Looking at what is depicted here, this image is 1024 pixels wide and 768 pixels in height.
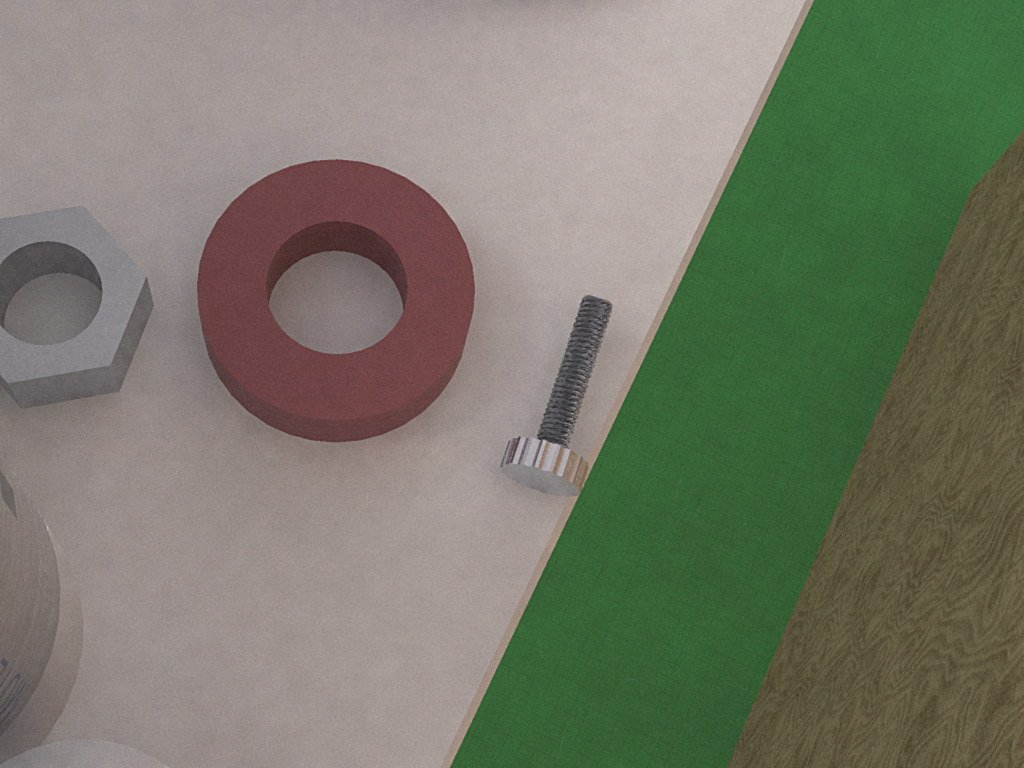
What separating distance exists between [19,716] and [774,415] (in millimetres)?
800

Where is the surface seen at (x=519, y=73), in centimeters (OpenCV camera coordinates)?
(0.2, -7.7, 45.7)

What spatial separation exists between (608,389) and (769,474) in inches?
27.01

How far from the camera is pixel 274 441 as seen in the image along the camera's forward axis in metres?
0.423

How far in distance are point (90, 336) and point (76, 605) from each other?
0.059 m

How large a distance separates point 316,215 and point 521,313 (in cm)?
5.5

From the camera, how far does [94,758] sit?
314 millimetres

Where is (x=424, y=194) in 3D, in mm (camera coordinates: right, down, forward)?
(-20, -44, 424)

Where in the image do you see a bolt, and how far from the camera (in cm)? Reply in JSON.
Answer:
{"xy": [550, 446], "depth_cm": 41.0}

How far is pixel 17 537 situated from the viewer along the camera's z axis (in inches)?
12.38

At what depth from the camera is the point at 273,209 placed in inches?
16.50

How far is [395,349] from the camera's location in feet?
1.353

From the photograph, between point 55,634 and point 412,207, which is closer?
point 55,634

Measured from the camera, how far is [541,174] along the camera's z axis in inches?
17.70

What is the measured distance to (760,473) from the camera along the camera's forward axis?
1.106m

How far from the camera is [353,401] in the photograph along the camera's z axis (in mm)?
408

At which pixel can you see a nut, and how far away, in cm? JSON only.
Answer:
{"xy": [114, 323], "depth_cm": 40.6}

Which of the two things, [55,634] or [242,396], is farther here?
[242,396]

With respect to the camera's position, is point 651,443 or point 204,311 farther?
point 651,443
